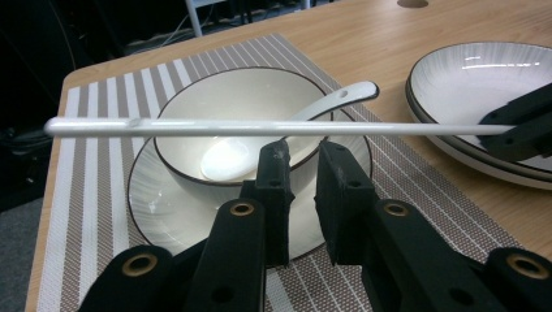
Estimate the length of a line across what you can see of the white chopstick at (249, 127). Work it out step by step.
Real size ≈ 20.6 cm
Edge pixels: (44, 127), (513, 127)
Size in pixels = 513 − 44 = 469 px
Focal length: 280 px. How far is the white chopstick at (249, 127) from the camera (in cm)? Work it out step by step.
Depth = focal length × real size / size in pixels = 280 × 20.6 / 469 = 12.3 cm
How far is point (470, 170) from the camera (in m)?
0.227
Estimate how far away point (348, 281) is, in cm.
17.7
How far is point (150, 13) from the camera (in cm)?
181.8
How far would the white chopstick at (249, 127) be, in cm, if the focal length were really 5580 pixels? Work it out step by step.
Depth = focal length × real size / size in pixels = 5580 × 20.6 / 469 = 245.1 cm
